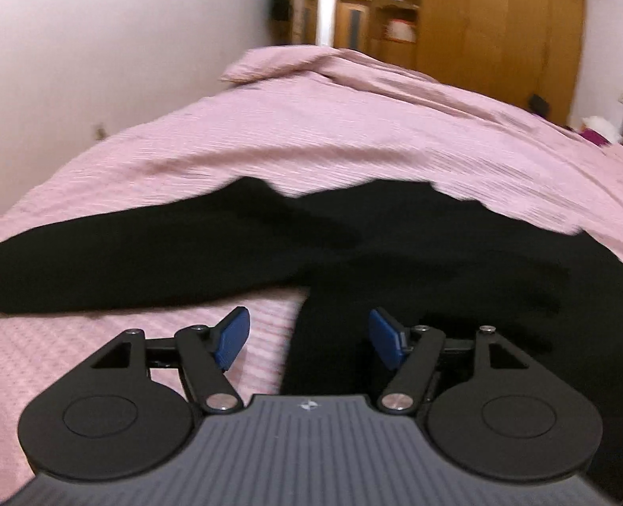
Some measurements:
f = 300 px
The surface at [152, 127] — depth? From the viewpoint of this photo, the surface at [152, 127] is 19.7 inches away.
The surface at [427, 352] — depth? From the viewpoint of this photo, the surface at [427, 352] is 3.3 inches away.
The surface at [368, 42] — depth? From the viewpoint of this photo, the surface at [368, 42] is 100.7 inches away.
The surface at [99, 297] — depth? From the viewpoint of this photo, the surface at [99, 297] is 7.2 inches away.
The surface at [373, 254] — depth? From the viewpoint of this photo, the surface at [373, 254] is 9.1 inches away.
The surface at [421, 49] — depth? From the viewpoint of this photo, the surface at [421, 49] is 83.3 inches away.
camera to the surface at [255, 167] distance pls From where the picture was taken, the surface at [255, 167] is about 14.1 inches away.
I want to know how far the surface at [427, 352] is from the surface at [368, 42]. From the surface at [427, 352] to the surface at [368, 42] it is 134.3 inches.
